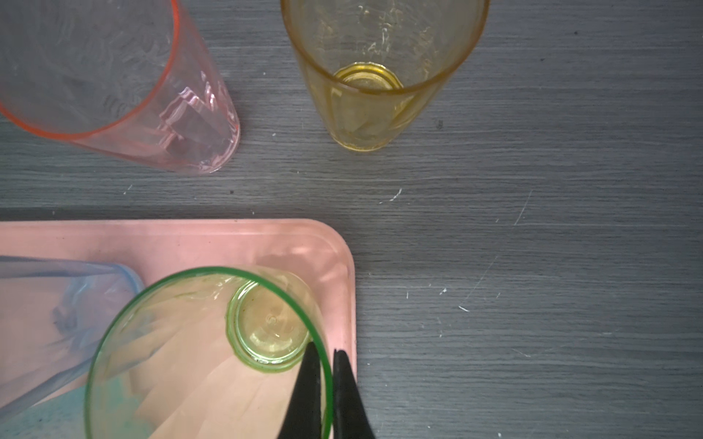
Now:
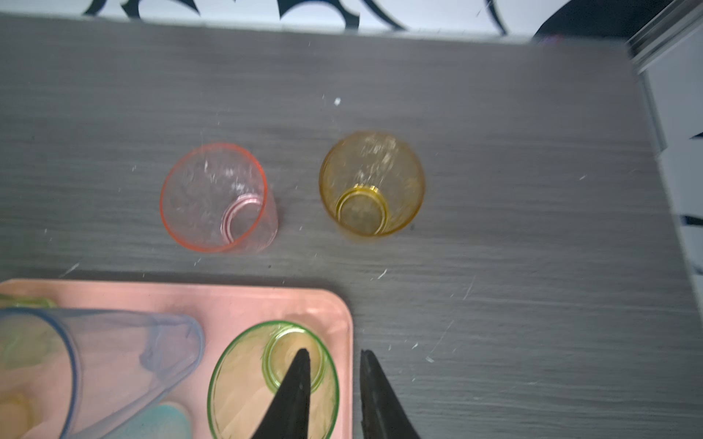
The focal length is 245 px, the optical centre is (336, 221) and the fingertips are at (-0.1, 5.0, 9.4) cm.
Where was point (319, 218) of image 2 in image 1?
[301, 119]
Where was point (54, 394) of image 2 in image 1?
out of view
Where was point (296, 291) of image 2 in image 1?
[271, 223]
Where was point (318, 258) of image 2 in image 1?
[301, 176]
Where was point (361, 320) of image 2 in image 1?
[367, 260]
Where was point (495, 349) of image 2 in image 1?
[557, 291]
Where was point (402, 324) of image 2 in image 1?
[425, 263]
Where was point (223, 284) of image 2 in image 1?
[166, 218]
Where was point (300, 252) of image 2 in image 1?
[275, 170]
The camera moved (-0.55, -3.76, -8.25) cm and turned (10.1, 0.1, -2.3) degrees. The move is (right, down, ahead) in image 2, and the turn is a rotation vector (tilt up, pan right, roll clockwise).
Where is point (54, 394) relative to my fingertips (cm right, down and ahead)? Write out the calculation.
In image 1: out of view, so can't triangulate
Depth by eye ≈ 11.6 cm
Right of the camera ≈ -13.4 cm
Down from the camera ≈ 7.7 cm
Offset = (right, down, depth) - fingertips = (-13.4, 7.7, 11.6) - (-0.1, 5.0, 9.4) = (-13.3, 2.7, 2.2) cm
Between the fingers? no
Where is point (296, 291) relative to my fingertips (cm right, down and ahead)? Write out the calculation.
In image 1: (271, 223)
Lens distortion: small
Corrected for the turn = (271, 223) rotated by (-10.1, -0.1, 2.3) degrees = (269, 264)
Shift in x = 269 - 296 = -27 px
Pixels from centre = 269 - 336 = -67 px
Depth = (focal length · move right - pixels from centre · move ahead) / shift = (245 · (-0.55) - (-67) · (-8.25)) / (-27) = (-134.75 - 552.75) / (-27) = -687.5 / (-27) = 25.5 cm
Right of the camera ≈ -4.2 cm
Down from the camera ≈ 6.8 cm
Offset = (right, down, depth) - fingertips = (-4.2, 6.8, 25.5) - (-0.1, 5.0, 9.4) = (-4.1, 1.8, 16.1) cm
Between the fingers? no
